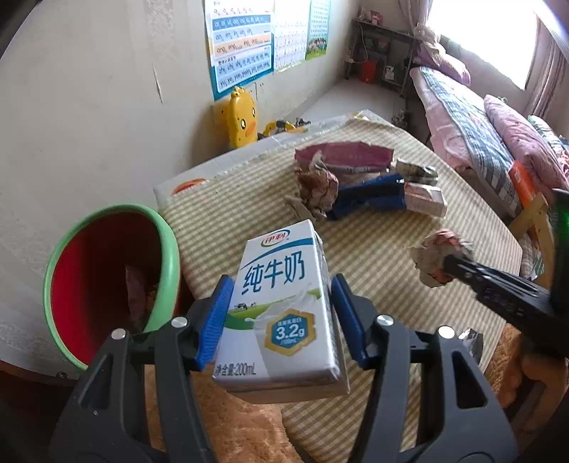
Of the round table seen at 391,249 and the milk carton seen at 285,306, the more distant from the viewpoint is the round table.
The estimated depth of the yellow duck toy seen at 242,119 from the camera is 65.6 centimetres.
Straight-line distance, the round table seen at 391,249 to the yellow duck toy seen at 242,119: 61.3 centimetres.
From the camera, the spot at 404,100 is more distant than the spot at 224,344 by 168.0 centimetres.
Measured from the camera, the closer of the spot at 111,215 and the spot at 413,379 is the spot at 413,379.
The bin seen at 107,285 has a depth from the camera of 29.2 centimetres.
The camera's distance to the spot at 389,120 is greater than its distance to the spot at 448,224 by 113.3 centimetres.
